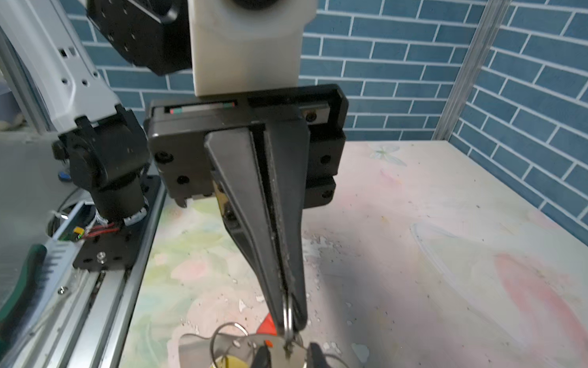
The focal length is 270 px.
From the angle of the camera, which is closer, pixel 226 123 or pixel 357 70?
pixel 226 123

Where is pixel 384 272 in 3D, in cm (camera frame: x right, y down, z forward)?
(12.8, 11.8, 37.5)

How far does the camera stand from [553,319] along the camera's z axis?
0.344 m

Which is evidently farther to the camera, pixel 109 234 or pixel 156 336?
pixel 109 234

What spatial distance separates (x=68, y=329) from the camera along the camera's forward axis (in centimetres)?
26.9

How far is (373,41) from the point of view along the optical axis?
65.5 centimetres

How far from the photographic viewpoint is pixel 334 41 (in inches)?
25.10

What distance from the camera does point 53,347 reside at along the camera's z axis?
10.02 inches

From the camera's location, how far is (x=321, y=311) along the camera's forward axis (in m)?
0.317

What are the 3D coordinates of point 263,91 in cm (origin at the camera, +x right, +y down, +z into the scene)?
(-1.6, -4.4, 14.1)

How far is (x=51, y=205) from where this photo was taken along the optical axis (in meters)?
0.410

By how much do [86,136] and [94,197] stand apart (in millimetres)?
92

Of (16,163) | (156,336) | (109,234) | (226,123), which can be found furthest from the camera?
(16,163)

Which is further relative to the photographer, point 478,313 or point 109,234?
point 109,234

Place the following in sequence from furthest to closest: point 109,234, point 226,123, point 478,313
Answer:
1. point 109,234
2. point 478,313
3. point 226,123

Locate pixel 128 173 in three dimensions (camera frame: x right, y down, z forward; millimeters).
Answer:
(-219, -11, 349)

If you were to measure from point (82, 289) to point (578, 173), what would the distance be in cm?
81.9

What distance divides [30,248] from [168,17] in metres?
0.347

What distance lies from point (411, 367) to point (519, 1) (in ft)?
2.463

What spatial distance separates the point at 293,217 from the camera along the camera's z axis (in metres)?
0.111

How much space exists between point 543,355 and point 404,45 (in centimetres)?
61.6

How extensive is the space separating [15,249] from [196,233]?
0.231 metres

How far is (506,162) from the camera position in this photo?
0.645m
